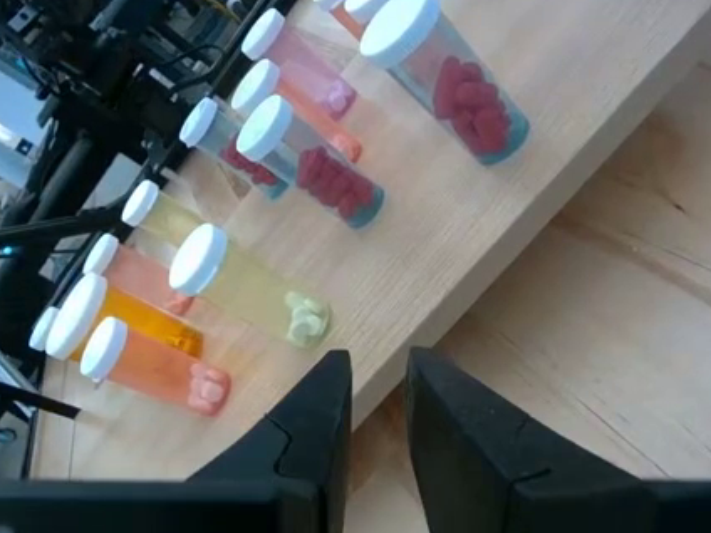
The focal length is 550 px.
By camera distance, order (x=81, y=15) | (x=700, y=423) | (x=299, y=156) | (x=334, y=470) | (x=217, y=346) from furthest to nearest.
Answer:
(x=81, y=15)
(x=217, y=346)
(x=299, y=156)
(x=700, y=423)
(x=334, y=470)

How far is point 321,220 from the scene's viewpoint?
27.4 cm

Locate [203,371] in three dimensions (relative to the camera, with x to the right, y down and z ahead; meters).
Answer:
(-0.076, 0.052, 0.258)

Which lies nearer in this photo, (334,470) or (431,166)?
(334,470)

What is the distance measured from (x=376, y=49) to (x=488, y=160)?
0.206 feet

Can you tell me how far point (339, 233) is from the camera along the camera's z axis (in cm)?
25.6

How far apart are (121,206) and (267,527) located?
2.310ft

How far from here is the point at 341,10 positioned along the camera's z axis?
0.746ft

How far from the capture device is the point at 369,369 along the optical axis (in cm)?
19.6

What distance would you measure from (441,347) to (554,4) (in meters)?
0.150

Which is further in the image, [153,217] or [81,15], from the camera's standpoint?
[81,15]

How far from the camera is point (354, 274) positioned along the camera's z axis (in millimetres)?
232

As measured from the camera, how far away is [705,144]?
0.634ft

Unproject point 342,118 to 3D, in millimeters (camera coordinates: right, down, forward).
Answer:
(-8, -85, 307)

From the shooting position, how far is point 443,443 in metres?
0.076

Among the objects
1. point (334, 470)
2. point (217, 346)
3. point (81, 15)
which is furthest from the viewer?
point (81, 15)

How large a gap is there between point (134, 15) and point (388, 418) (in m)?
0.995

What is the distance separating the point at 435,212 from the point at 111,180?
89.8 centimetres

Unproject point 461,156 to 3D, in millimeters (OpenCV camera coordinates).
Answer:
(42, -44, 218)

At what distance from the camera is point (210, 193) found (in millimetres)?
522

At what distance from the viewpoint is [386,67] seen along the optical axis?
16.7 cm

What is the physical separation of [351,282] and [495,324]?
0.062 meters

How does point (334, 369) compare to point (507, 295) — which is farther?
point (507, 295)
